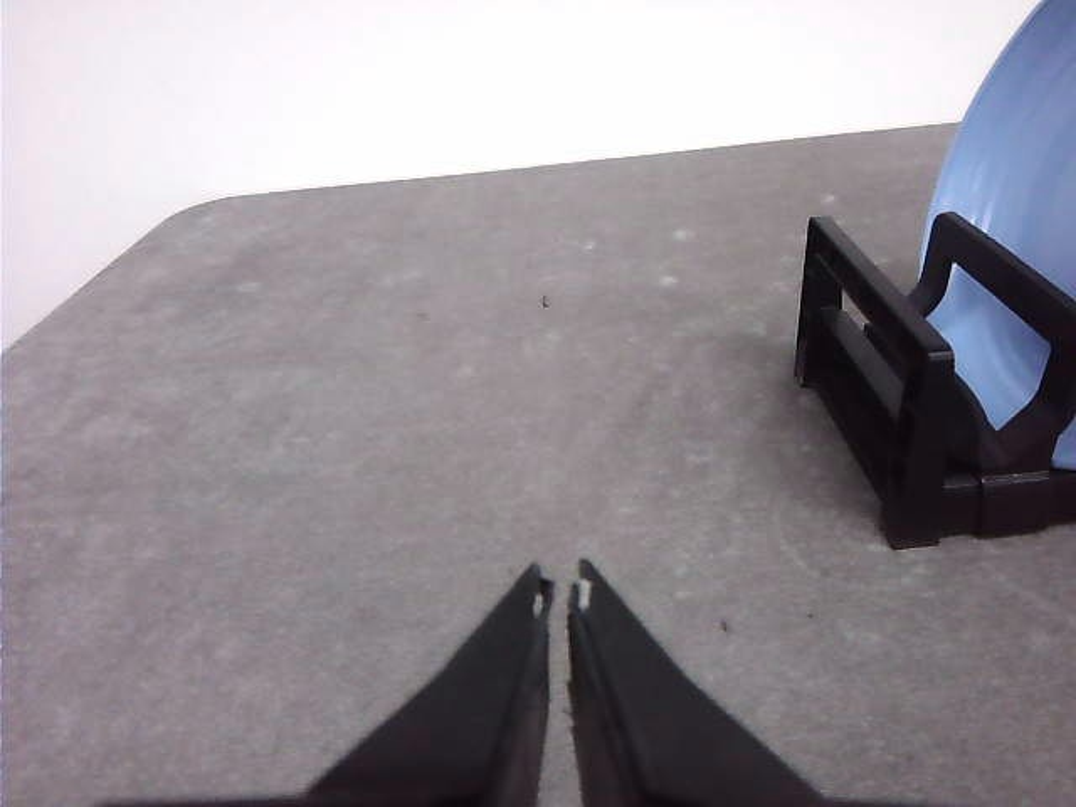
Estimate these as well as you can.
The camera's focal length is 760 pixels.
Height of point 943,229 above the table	7.1 centimeters
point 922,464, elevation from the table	3.5 centimeters
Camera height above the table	20.8 centimeters
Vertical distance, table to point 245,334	0.0 centimeters
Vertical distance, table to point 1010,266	7.7 centimeters
